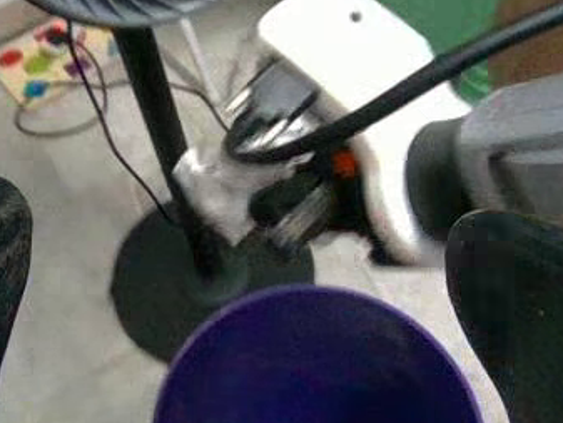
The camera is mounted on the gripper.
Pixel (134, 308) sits 931 millimetres from the camera.
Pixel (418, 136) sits 238 millimetres from the camera.
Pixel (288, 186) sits 269 millimetres from the camera.
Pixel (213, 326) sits 622 millimetres from the camera.
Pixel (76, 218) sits 1043 millimetres from the camera.
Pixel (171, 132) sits 727 millimetres from the camera.
